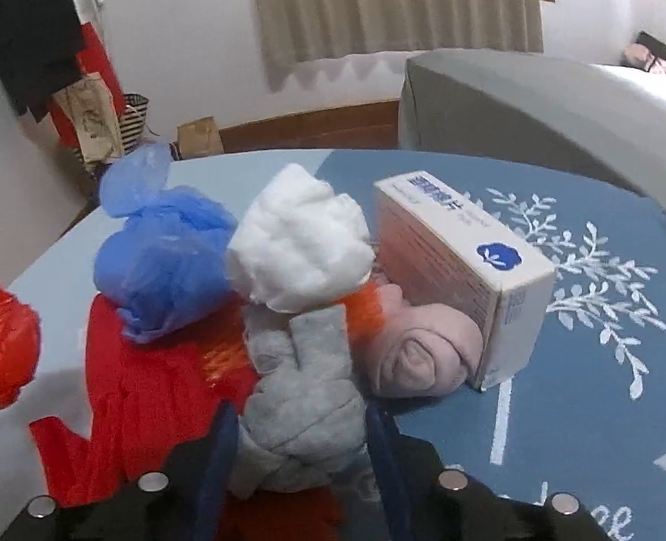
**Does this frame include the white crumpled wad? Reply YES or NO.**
YES.

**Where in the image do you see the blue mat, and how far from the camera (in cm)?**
[586, 384], 14.6 cm

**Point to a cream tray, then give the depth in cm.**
Can't see any cream tray.

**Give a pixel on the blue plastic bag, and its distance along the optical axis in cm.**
[169, 264], 13.2 cm

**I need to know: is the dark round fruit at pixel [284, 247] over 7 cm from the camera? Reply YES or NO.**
Not in this picture.

